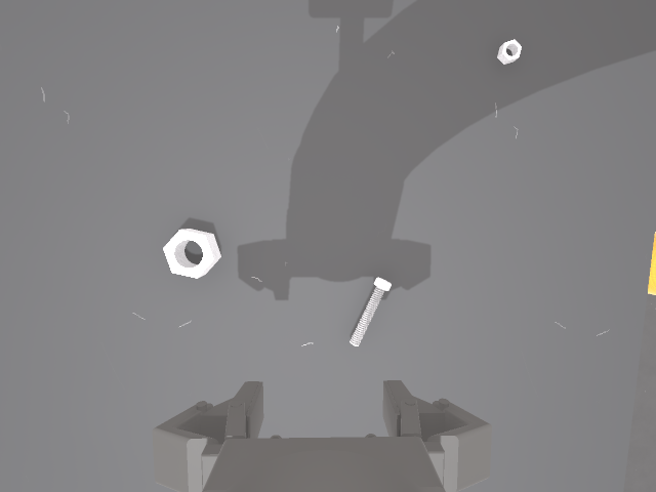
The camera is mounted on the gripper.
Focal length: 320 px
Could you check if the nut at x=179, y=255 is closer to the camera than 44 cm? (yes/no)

Yes

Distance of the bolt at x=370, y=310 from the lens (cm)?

About 24.2 cm

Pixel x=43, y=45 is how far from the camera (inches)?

About 9.0 in

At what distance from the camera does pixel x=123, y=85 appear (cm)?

About 23.3 cm

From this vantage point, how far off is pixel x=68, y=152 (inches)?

About 9.3 in

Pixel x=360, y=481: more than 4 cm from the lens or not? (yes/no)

Yes

